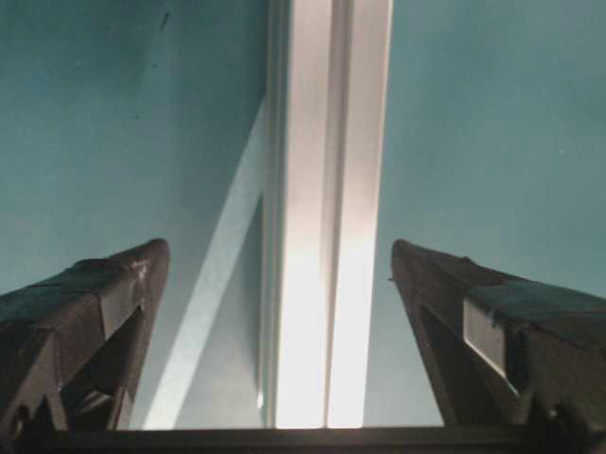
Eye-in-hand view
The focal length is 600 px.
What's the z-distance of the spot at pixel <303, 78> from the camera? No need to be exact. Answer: 17 cm.
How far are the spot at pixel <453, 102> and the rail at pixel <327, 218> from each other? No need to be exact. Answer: 8 cm.
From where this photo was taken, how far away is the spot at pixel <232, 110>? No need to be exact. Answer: 22 cm.
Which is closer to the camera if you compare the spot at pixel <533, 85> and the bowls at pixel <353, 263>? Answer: No bowls in view, so I can't say.
